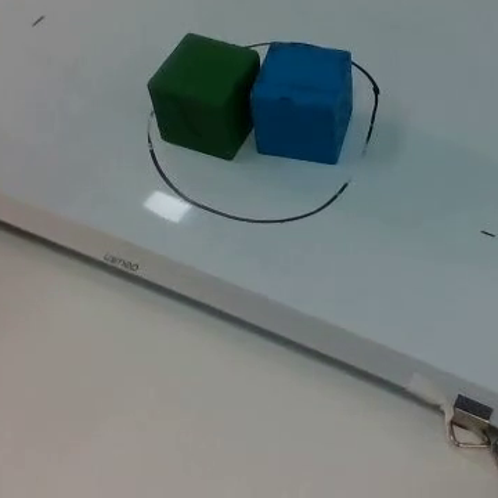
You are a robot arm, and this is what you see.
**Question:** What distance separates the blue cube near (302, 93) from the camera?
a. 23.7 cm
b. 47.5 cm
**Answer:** b

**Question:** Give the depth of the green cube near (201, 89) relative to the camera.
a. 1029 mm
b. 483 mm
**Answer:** b

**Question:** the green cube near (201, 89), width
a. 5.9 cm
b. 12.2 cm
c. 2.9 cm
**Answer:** a

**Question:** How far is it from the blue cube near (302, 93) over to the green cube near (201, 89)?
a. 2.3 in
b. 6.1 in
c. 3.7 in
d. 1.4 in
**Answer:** a

